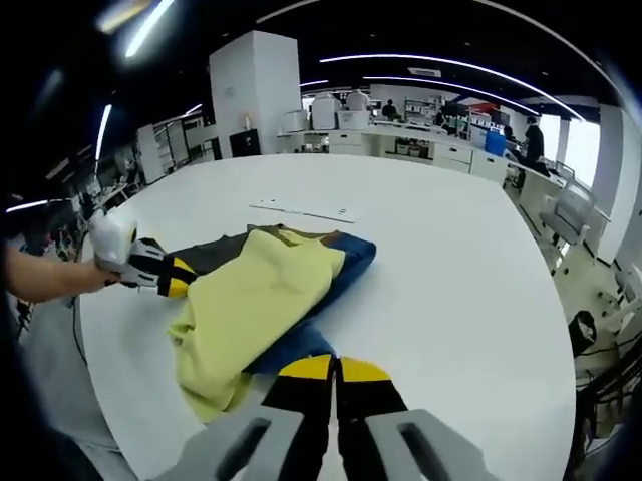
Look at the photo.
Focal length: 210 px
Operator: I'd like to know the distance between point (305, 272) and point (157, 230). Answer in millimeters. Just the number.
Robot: 564
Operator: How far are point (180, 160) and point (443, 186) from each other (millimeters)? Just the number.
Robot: 6959
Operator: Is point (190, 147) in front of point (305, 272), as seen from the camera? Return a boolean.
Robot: false
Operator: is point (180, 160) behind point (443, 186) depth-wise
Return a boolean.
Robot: true
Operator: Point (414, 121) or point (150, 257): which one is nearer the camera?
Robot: point (150, 257)
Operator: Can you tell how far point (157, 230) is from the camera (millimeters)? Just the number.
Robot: 486
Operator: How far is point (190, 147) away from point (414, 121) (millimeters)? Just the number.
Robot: 6543
